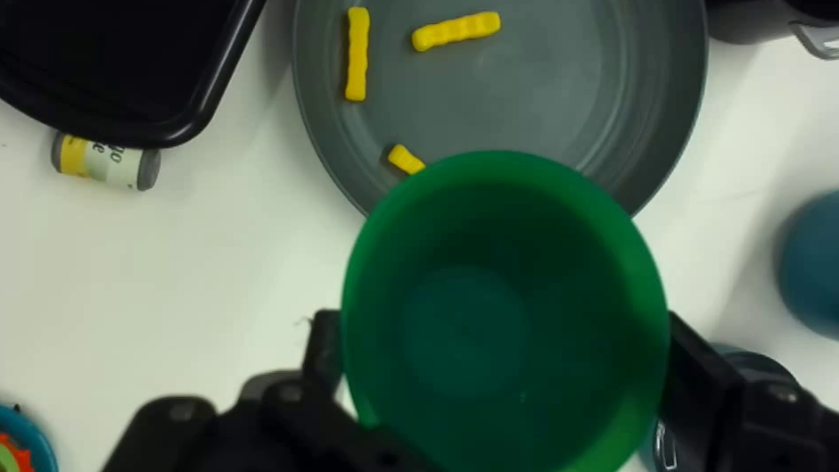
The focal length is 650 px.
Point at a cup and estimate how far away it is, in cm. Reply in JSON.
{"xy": [505, 327], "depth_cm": 18.5}
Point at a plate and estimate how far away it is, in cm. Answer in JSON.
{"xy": [550, 85], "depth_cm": 41.6}
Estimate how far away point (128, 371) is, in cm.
40.3
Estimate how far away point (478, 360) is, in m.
0.184
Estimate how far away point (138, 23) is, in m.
0.376
